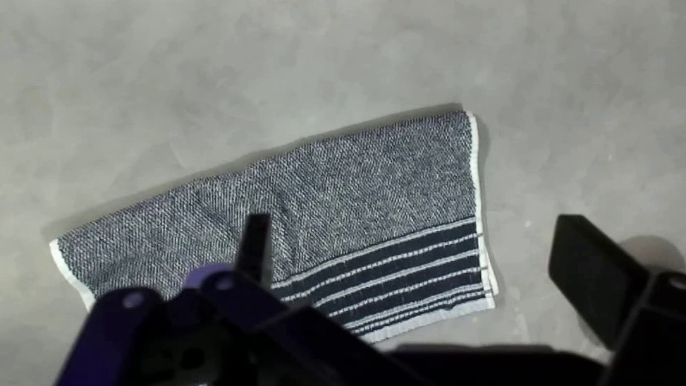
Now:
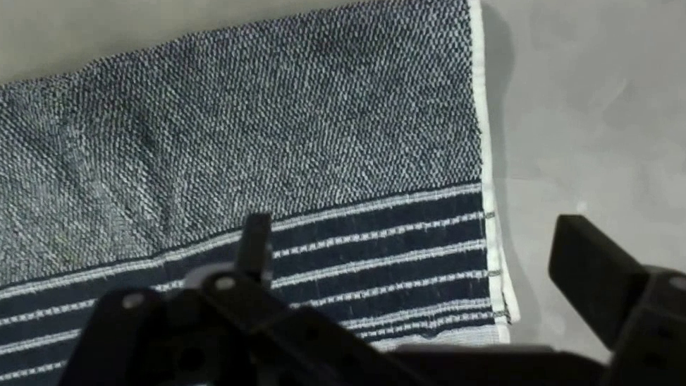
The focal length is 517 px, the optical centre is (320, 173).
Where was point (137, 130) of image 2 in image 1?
[279, 204]
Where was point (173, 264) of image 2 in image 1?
[297, 283]
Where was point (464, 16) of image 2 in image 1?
[468, 128]
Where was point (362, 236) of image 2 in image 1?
[408, 254]
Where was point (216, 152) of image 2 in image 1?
[323, 212]
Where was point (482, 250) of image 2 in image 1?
[476, 255]
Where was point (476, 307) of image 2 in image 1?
[474, 289]
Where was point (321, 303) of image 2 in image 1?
[385, 296]
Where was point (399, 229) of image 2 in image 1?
[429, 248]
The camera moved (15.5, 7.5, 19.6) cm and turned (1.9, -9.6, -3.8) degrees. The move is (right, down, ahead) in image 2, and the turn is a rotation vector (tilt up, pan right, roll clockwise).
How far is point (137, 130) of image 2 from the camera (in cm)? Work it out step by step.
Same point in image 1: (279, 204)
Lens distortion: small
Corrected for the turn = (279, 204) rotated by (-1.9, 9.6, 3.8) degrees = (363, 221)
Disparity in x = 363 - 137 = 226 px
Pixels from centre = 363 - 320 = 43 px
Depth = (focal length * move right - pixels from centre * move ahead) / disparity = (517 * 15.5 - 43 * 19.6) / 226 = (8013.5 - 842.8) / 226 = 7170.7 / 226 = 31.7 cm
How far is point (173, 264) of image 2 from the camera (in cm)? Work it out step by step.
Same point in image 1: (297, 283)
Lens distortion: small
Corrected for the turn = (297, 283) rotated by (-1.9, 9.6, 3.8) degrees = (376, 303)
Disparity in x = 376 - 173 = 203 px
Pixels from centre = 376 - 320 = 56 px
Depth = (focal length * move right - pixels from centre * move ahead) / disparity = (517 * 15.5 - 56 * 19.6) / 203 = (8013.5 - 1097.6) / 203 = 6915.9 / 203 = 34.1 cm
